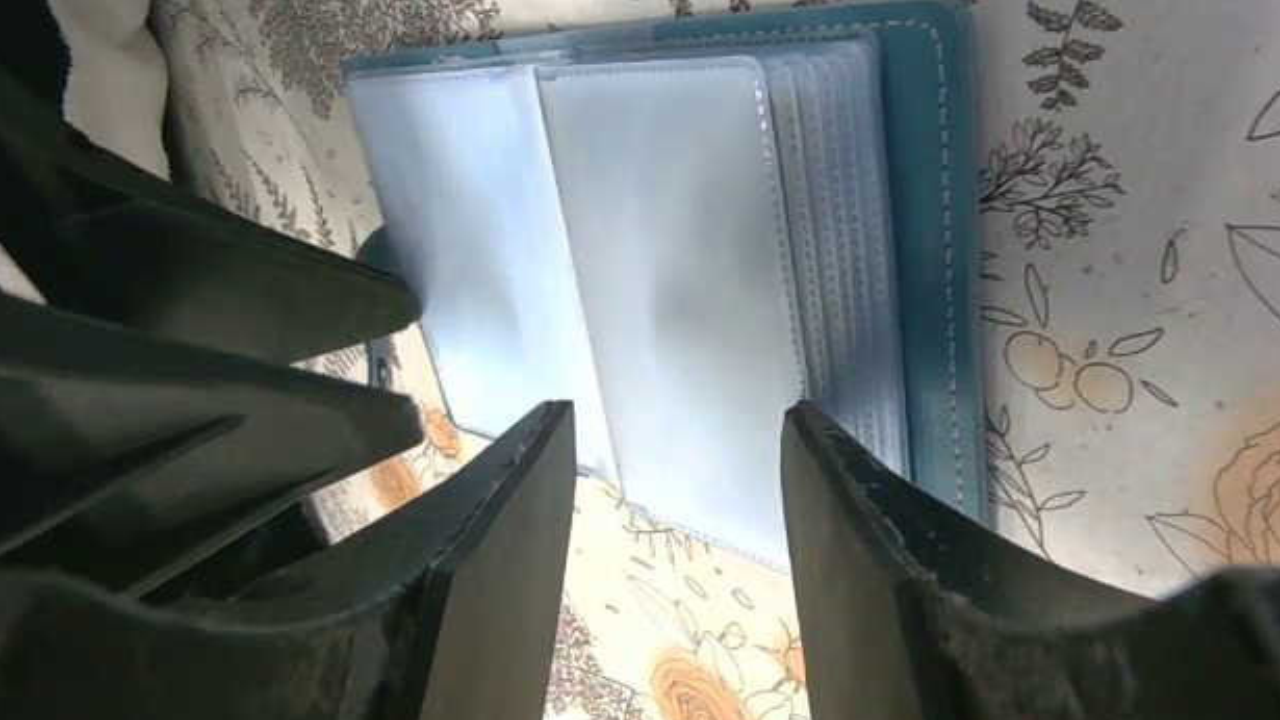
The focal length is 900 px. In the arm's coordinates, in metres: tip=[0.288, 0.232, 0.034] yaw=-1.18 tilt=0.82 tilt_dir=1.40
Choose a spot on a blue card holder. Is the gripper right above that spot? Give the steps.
Blue card holder: at (920, 28)
Spot straight below the gripper: (741, 377)
Error right in the image: about 0.022 m
Error up in the image: about 0.062 m
Image right, in the arm's axes = (cos(yaw), sin(yaw)) = (cos(-1.18), sin(-1.18)) = (0.381, -0.925)
Image up, in the arm's axes = (-sin(yaw), cos(yaw)) = (0.925, 0.381)
Move = error right * image right + error up * image up = 0.022 * (0.381, -0.925) + 0.062 * (0.925, 0.381) = (0.066, 0.003) m
Target = tip + move = (0.288, 0.232) + (0.066, 0.003) = (0.354, 0.235) m
Distance to move = sqrt(0.066^2 + 0.003^2) = 0.066 m
Lined up (within 0.02 m)? 0.066 >= 0.02, so no
